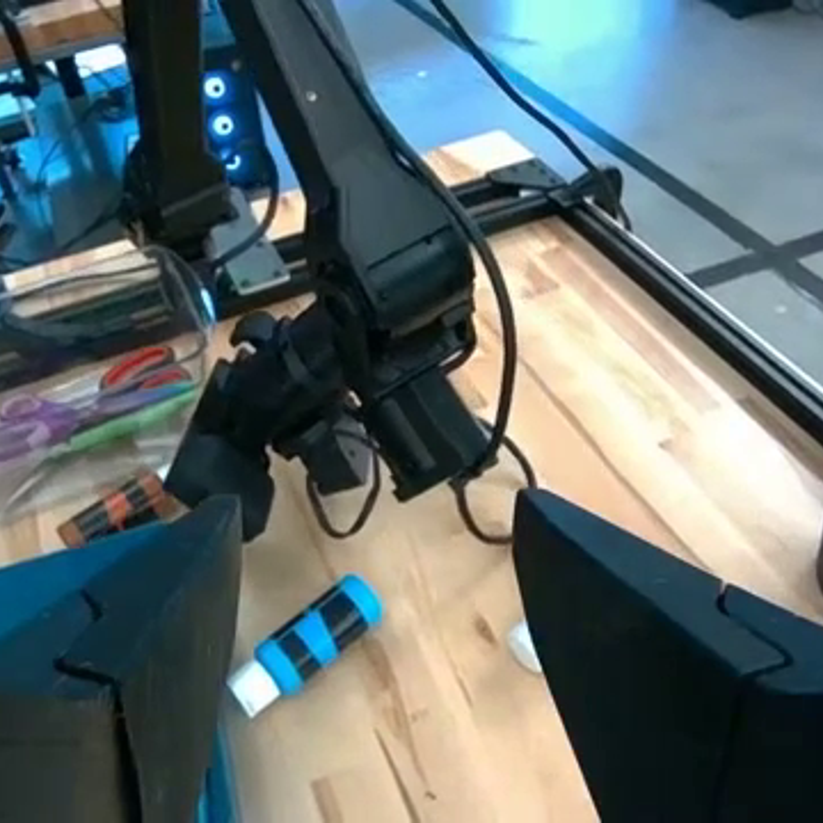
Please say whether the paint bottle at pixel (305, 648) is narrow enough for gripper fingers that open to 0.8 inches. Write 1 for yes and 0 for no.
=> 0
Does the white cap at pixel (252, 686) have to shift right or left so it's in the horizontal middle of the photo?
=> right
